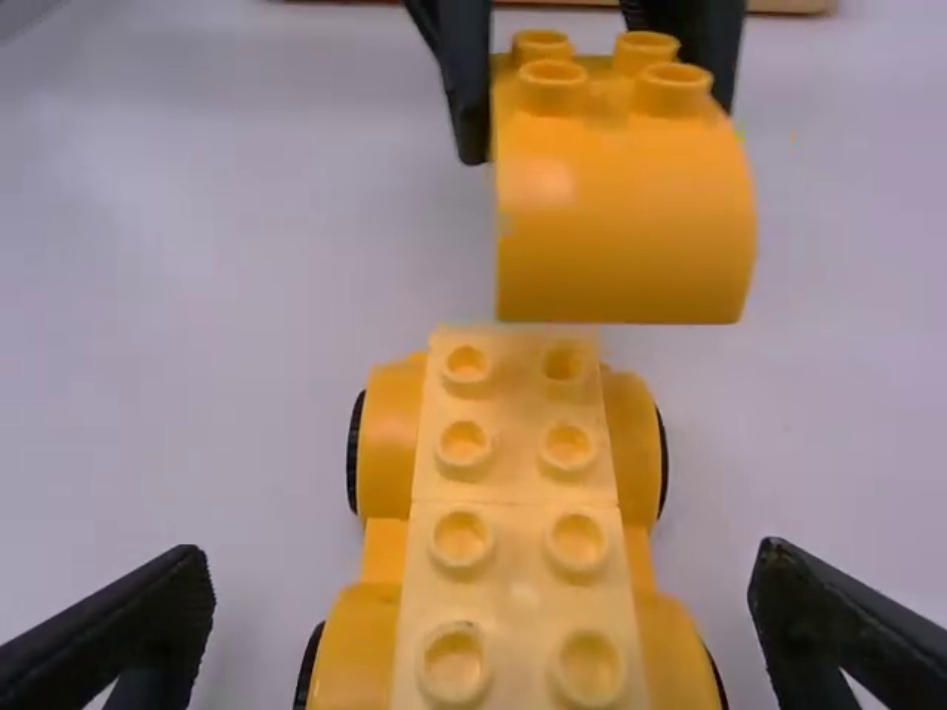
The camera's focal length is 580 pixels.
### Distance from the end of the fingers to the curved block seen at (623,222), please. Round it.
That's about 6 cm.

